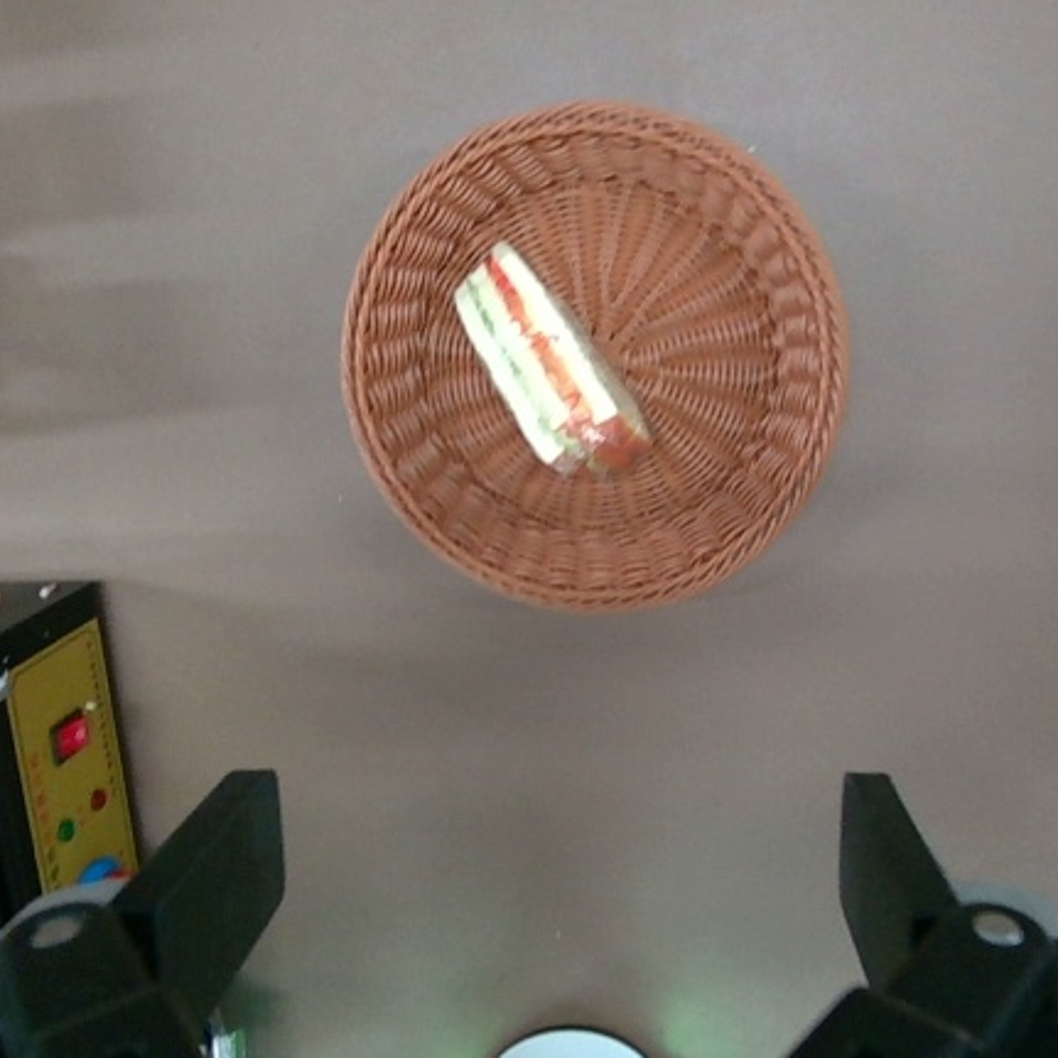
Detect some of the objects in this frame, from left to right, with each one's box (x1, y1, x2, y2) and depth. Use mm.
brown wicker basket: [344, 103, 847, 611], 578 mm
packaged bread: [454, 243, 651, 474], 490 mm

